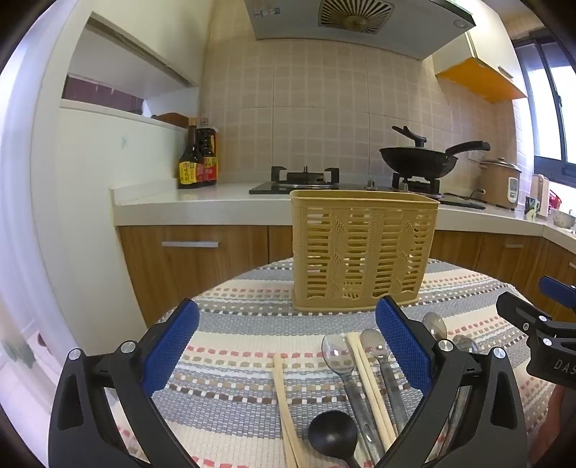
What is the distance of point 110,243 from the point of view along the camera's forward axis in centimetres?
41.8

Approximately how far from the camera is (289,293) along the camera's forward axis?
12.53 inches

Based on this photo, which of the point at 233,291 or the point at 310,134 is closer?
the point at 233,291

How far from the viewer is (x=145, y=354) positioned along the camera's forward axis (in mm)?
60

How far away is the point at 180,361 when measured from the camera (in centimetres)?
18.6

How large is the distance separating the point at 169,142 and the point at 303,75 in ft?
2.19

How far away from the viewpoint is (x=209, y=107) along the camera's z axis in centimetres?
87.1

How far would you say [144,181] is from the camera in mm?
556

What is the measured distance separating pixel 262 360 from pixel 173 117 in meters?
0.90

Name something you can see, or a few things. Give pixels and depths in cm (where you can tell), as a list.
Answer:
- black ladle (333, 437)
- wok (418, 162): 60.3 cm
- clear spoon (337, 351)
- striped cloth (238, 324): 25.2 cm
- yellow slatted basket (364, 248): 24.2 cm

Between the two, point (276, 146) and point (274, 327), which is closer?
point (274, 327)

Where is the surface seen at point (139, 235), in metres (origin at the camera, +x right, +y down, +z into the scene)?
(-0.356, -0.008, 0.449)

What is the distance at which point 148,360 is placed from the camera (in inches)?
2.30

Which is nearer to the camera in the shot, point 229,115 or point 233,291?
point 233,291

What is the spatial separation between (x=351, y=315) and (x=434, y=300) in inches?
5.50

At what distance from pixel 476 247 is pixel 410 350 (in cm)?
61.8

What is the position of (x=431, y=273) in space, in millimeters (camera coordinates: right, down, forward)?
(263, 64, 342)

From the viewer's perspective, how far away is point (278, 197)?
0.45 meters
